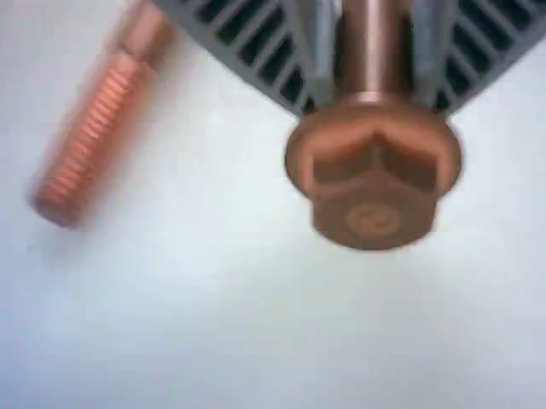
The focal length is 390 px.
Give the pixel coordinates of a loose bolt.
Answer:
(86, 141)

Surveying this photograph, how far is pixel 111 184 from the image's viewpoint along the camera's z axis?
0.486 feet
